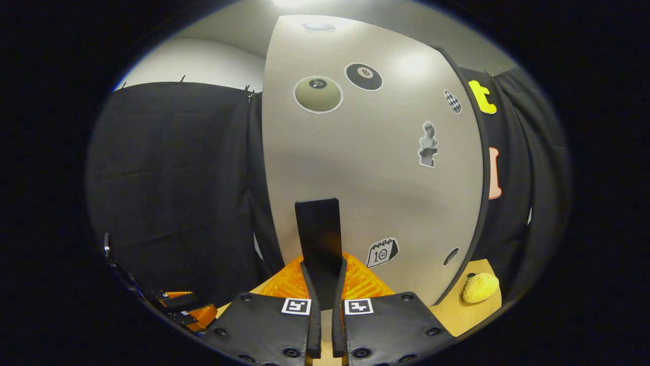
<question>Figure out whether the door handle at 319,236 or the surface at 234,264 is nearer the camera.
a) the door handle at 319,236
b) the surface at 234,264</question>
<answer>a</answer>
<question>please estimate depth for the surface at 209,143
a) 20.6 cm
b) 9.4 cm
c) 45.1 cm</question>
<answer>c</answer>
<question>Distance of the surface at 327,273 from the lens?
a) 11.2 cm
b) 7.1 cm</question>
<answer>a</answer>
